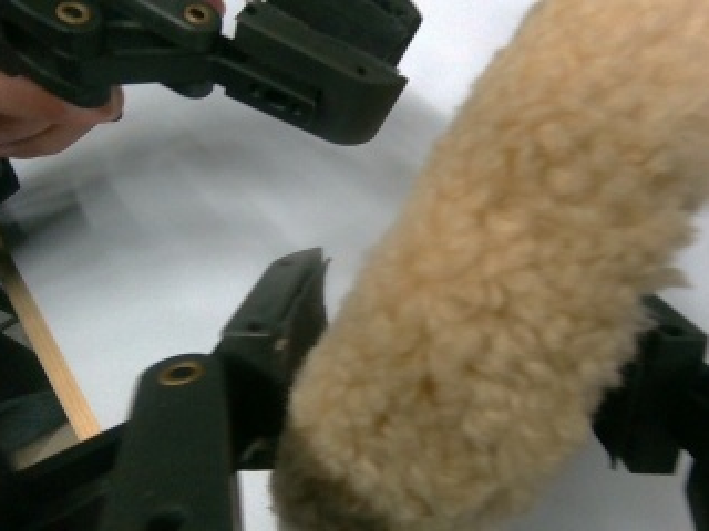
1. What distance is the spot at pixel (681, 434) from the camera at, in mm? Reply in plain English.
The camera sees the spot at pixel (681, 434) at a depth of 68 millimetres.
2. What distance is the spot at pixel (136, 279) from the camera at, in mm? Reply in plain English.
The camera sees the spot at pixel (136, 279) at a depth of 203 millimetres.
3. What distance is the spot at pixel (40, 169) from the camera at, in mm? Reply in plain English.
The camera sees the spot at pixel (40, 169) at a depth of 243 millimetres.
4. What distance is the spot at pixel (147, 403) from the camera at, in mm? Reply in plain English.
The camera sees the spot at pixel (147, 403) at a depth of 65 millimetres.
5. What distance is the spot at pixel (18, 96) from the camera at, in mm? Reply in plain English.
The camera sees the spot at pixel (18, 96) at a depth of 110 millimetres.
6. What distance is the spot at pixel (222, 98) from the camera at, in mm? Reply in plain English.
The camera sees the spot at pixel (222, 98) at a depth of 243 millimetres.
